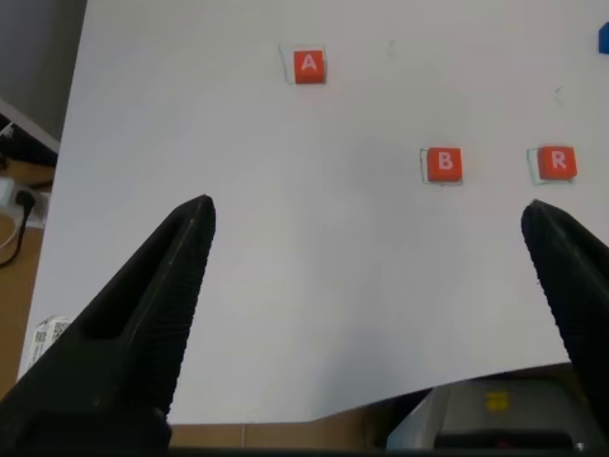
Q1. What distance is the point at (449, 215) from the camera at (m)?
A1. 0.382

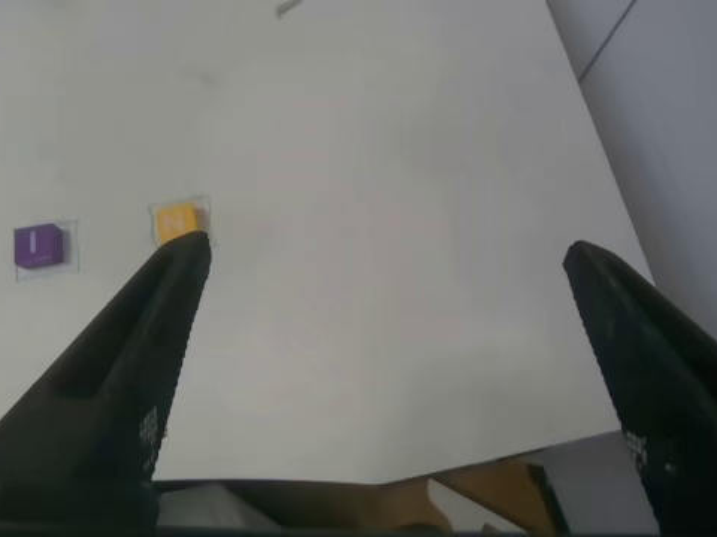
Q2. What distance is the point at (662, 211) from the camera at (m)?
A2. 0.397

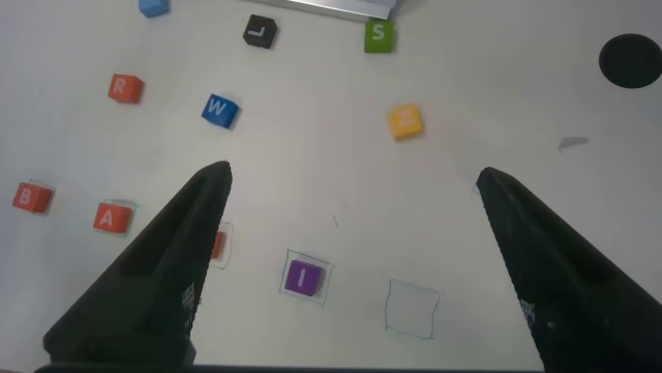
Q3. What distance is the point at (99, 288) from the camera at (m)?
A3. 0.074

